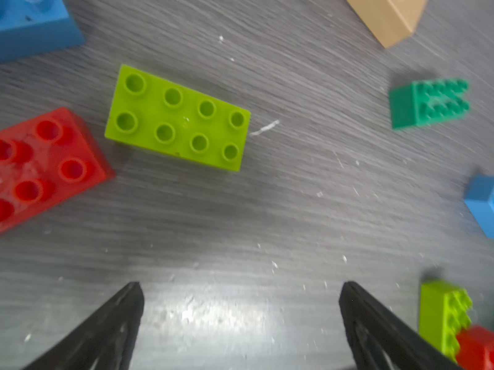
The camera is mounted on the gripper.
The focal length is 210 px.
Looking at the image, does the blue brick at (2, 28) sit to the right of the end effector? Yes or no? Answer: No.
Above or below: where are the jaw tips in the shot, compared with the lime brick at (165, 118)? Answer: Below.
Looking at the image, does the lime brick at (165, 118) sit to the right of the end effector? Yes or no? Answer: No.
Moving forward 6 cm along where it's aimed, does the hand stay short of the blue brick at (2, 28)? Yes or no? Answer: No.
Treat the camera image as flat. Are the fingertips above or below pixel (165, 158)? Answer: Below.
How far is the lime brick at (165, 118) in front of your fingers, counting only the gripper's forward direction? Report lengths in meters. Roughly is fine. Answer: ~0.04 m.
